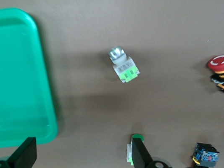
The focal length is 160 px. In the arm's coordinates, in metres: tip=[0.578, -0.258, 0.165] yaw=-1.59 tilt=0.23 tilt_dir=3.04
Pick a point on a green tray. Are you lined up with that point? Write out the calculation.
Green tray: at (1, 78)
Spot straight below the gripper: (91, 83)
Error right in the picture ~ -0.182 m
Error up in the picture ~ 0.014 m
Picture right, in the arm's axes = (cos(yaw), sin(yaw)) = (cos(-1.59), sin(-1.59)) = (-0.019, -1.000)
Picture up, in the arm's axes = (-sin(yaw), cos(yaw)) = (1.000, -0.019)
Move = error right * picture right + error up * picture up = -0.182 * (-0.019, -1.000) + 0.014 * (1.000, -0.019) = (0.017, 0.182) m
New position = tip + move = (0.578, -0.258) + (0.017, 0.182) = (0.595, -0.076) m
Length of the move = sqrt(0.017**2 + 0.182**2) = 0.183 m
Lined up (within 0.02 m)? 0.183 >= 0.02, so no
